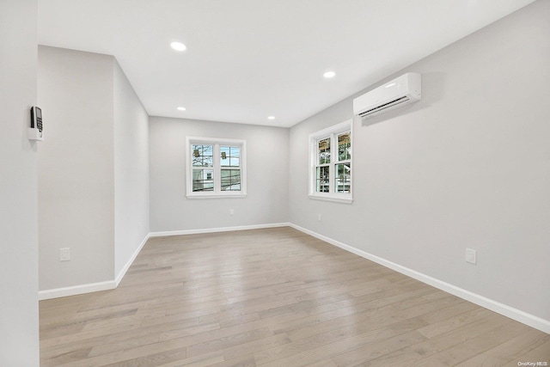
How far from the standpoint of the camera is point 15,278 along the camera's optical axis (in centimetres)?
96

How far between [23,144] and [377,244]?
3466mm

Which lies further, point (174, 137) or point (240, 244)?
point (174, 137)

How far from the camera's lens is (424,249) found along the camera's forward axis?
8.28ft

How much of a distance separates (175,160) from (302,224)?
309 cm

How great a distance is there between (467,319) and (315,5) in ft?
9.18

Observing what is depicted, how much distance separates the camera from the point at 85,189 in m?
2.28

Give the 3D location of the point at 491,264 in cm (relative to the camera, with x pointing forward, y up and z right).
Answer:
(199, -71, 191)

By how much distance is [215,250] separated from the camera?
12.1ft

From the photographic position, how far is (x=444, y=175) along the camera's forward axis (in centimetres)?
233

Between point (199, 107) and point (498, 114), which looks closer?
point (498, 114)

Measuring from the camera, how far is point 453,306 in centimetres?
203

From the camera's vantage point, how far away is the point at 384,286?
2416mm

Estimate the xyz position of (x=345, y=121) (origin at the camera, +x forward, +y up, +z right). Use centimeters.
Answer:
(373, 103, 117)

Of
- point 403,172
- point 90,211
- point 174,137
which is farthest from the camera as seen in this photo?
point 174,137

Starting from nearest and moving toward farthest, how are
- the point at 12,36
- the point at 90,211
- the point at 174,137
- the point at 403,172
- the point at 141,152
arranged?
the point at 12,36, the point at 90,211, the point at 403,172, the point at 141,152, the point at 174,137

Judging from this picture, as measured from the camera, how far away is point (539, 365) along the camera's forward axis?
138 cm

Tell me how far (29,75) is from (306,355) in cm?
215

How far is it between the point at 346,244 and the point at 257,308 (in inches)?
85.6

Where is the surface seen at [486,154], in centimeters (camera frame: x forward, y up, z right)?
(201, 26, 189)

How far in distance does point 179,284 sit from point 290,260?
148 cm

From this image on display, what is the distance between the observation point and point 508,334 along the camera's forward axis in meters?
1.66

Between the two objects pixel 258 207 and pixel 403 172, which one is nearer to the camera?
pixel 403 172
